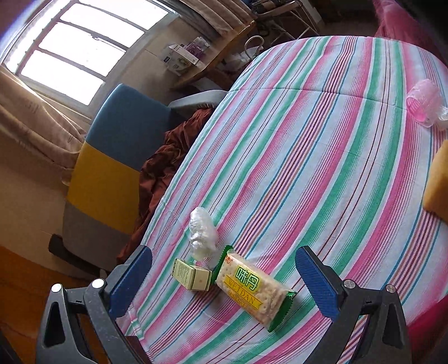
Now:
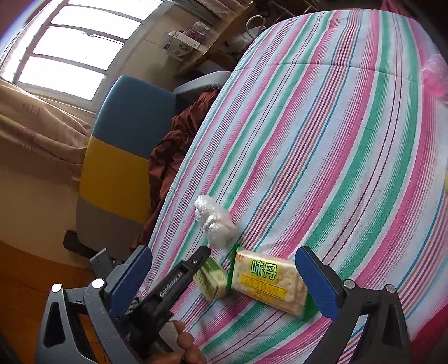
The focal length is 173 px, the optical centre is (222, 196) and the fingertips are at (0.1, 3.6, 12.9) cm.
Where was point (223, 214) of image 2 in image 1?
[213, 229]
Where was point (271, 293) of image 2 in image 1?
[248, 301]
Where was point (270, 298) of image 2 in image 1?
[245, 304]
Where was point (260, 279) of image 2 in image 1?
[242, 285]
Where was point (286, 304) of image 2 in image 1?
[258, 314]
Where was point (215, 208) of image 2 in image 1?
[207, 221]
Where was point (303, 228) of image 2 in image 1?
[287, 243]
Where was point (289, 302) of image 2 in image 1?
[261, 313]
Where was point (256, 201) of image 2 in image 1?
[244, 218]
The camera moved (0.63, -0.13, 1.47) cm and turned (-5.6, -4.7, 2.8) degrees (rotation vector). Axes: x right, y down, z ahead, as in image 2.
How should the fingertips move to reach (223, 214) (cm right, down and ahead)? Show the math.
In image 1: (213, 229)
Lens distortion: small
With the camera's turn undone = (213, 229) rotated by (5.6, 4.7, -2.8) degrees = (228, 212)
Parallax in x = 228 − 223 = 5 px, too small to triangulate
Depth ≈ 22.4 cm
Right of the camera = (x − centre x) × depth / focal length = (223 − 222) × 22.4 / 173 = 0.1 cm
Down from the camera = (y − centre y) × depth / focal length = (214 − 196) × 22.4 / 173 = 2.3 cm
Offset = (right, down, depth) − fingertips = (0.1, 2.3, 22.4) − (0.1, 3.6, 12.9) = (0.0, -1.3, 9.5) cm
If I closed now, would that point be between the fingertips? no
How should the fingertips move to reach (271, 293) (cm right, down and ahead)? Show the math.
In image 1: (248, 301)
Lens distortion: too large to triangulate
Depth ≈ 14.0 cm
Right of the camera ≈ 4.6 cm
Down from the camera ≈ 9.2 cm
Offset = (right, down, depth) − fingertips = (4.6, 9.2, 14.0) − (0.1, 3.6, 12.9) = (4.5, 5.6, 1.1) cm
If I closed now, would that point be between the fingertips? no
